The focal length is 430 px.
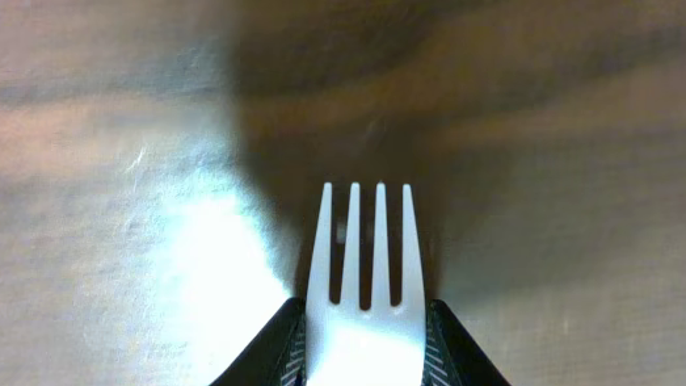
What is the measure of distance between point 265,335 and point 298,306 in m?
0.017

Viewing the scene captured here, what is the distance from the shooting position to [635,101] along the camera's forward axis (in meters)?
0.080

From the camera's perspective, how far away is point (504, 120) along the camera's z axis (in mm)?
82

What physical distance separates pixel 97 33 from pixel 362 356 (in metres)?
0.083

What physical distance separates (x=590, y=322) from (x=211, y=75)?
106mm

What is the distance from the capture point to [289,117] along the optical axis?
0.084 metres

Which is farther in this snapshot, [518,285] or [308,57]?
[518,285]

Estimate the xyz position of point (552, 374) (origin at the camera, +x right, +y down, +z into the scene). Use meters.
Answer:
(0.057, 0.050, 0.115)

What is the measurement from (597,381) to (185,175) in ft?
0.393

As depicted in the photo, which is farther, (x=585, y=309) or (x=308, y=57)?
(x=585, y=309)

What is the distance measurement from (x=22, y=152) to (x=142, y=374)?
0.216 ft

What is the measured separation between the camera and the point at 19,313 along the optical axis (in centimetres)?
11.1

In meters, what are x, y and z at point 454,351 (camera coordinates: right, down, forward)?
(0.019, 0.027, 0.073)

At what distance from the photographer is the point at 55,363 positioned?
118mm

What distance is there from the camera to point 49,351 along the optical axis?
0.116m

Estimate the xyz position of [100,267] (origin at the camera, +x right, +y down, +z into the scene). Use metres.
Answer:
(-0.057, 0.017, 0.103)

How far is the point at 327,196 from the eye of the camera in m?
0.091

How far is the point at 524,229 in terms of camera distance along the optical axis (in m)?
0.094

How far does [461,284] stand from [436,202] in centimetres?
2.3

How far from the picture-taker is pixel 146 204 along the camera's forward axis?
0.095 metres
